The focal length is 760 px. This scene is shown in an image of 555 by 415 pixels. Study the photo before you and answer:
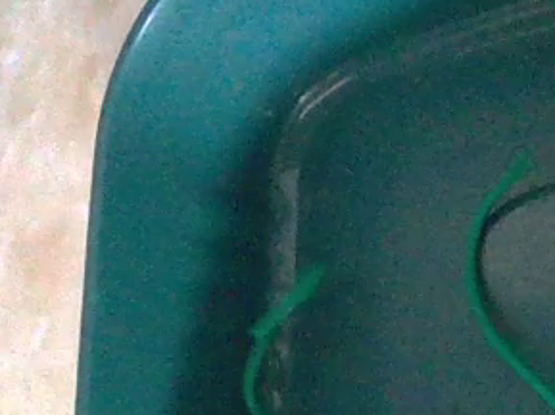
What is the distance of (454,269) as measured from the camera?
0.203 metres

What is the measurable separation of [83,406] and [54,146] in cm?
20.5

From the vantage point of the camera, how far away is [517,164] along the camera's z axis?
0.195 m

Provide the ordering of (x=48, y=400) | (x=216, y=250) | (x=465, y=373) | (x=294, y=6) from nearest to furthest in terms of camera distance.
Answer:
(x=465, y=373)
(x=294, y=6)
(x=216, y=250)
(x=48, y=400)

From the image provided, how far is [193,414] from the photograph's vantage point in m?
0.225

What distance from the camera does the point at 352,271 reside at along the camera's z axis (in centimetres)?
22.9

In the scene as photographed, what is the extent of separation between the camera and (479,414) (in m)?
0.188

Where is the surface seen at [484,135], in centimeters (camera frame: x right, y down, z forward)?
(5.7, -2.0, 20.5)

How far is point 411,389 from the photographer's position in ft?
0.674

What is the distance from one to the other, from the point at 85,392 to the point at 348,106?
0.115 m

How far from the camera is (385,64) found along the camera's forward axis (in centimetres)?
23.1

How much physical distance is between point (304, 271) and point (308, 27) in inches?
2.91

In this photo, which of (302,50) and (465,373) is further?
(302,50)

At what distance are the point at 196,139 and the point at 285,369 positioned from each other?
77 millimetres

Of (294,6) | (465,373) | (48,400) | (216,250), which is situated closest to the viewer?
(465,373)

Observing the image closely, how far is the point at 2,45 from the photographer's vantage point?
1.472 feet

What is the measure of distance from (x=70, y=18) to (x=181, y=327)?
0.227 meters

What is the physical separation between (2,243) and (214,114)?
20.7 cm

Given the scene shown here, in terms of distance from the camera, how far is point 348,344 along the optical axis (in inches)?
8.82

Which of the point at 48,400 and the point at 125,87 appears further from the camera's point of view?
the point at 48,400

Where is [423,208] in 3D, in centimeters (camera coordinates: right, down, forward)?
(4.2, 0.0, 21.5)

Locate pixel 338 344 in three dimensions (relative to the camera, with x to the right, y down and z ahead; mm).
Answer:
(19, 42, 227)

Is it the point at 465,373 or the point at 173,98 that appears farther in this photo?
the point at 173,98
